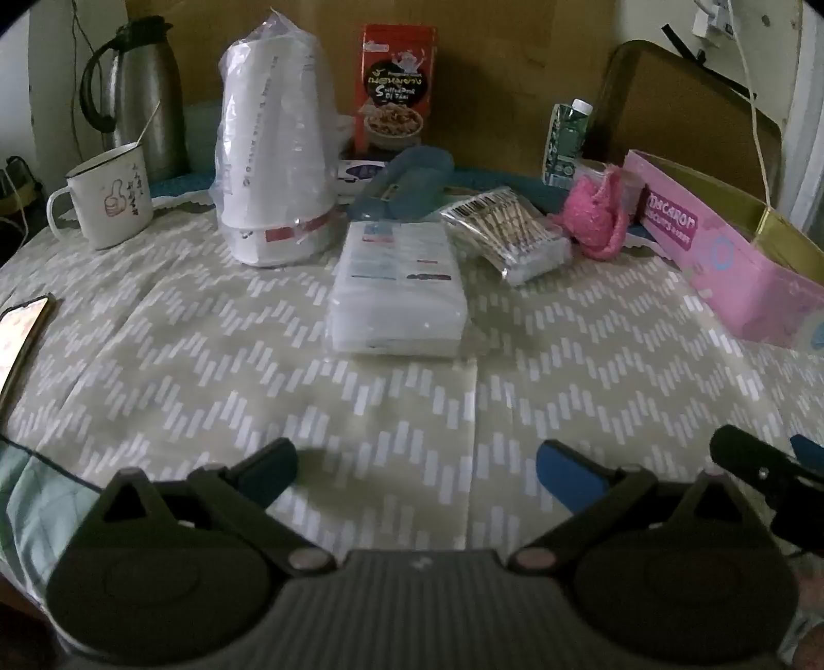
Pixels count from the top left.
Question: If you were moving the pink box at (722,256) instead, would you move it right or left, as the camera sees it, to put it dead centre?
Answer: Left.

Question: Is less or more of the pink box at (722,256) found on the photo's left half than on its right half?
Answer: Less.

